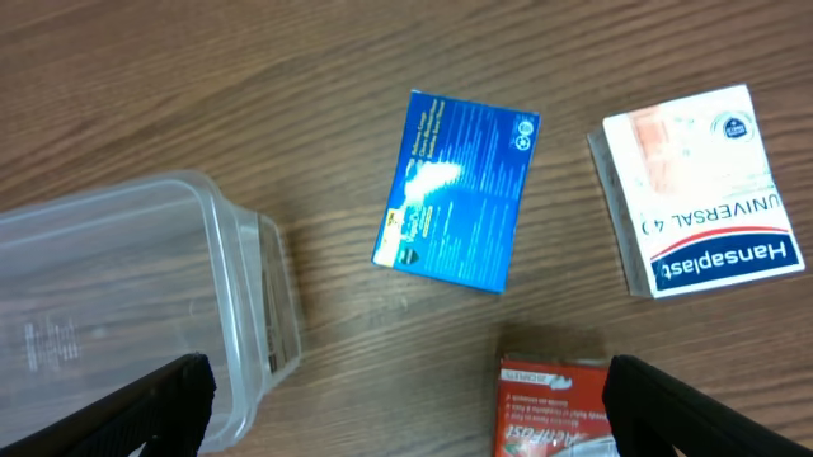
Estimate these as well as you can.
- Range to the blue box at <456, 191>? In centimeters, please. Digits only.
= 25.0
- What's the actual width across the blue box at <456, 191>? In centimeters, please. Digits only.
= 7.7
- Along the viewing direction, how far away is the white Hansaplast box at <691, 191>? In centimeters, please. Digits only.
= 22.9
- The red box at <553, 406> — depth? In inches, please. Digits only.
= 9.1
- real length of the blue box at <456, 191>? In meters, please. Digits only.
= 0.111
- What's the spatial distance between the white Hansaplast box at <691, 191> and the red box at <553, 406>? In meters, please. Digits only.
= 0.144
